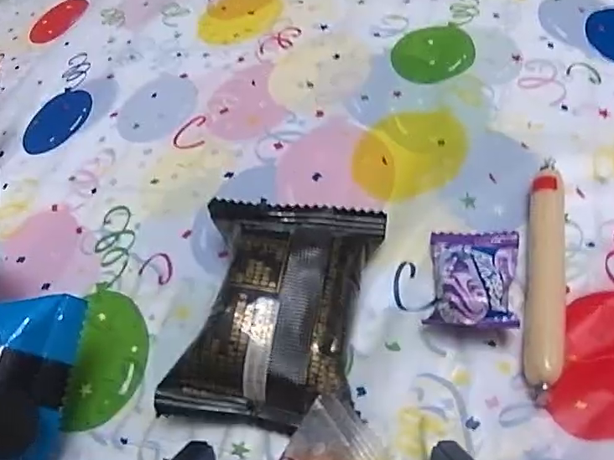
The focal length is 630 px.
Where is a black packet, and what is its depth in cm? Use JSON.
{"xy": [281, 310], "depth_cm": 17.1}
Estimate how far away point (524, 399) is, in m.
0.173
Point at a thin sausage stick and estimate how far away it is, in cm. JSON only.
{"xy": [543, 285], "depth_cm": 18.4}
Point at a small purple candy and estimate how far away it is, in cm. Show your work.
Pixel: (474, 281)
Endpoints: (434, 280), (516, 280)
Apparent span = 516 − 434 = 82 px
Real span ≈ 2.6 cm
Distance = focal length × real span ÷ apparent span = 630 × 2.6 ÷ 82 = 20.0 cm
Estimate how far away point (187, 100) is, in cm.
26.7
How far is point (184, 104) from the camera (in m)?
0.266
